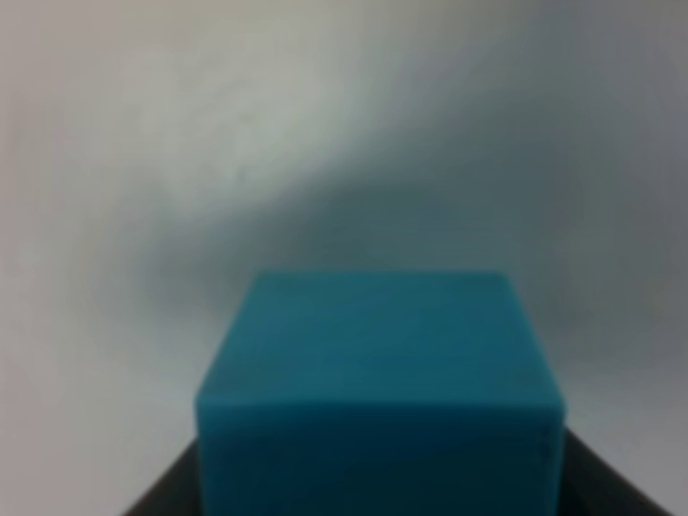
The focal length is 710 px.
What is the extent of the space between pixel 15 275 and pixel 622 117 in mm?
127

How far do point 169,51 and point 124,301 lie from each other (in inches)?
2.08

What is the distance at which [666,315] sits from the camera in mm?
143

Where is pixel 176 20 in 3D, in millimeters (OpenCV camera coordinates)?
(-32, -46, 138)

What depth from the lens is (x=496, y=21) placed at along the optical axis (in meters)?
0.132

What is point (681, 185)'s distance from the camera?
0.136m

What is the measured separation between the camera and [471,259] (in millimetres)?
143

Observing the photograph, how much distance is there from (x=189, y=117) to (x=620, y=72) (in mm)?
82

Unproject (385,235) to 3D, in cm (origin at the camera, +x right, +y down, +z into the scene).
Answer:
(0.8, -0.5, 14.4)

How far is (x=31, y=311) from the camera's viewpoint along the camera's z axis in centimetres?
15.5

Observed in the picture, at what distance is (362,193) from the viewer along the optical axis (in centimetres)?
14.2

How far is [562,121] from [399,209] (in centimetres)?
3.5

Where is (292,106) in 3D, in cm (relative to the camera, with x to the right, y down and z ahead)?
(-1.0, -3.0, 13.9)

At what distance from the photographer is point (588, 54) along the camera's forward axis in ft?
0.433

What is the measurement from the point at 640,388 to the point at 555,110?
0.197ft

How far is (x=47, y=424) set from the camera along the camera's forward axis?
0.162 meters

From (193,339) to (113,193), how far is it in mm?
35

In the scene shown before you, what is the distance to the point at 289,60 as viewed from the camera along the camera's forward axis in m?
0.137
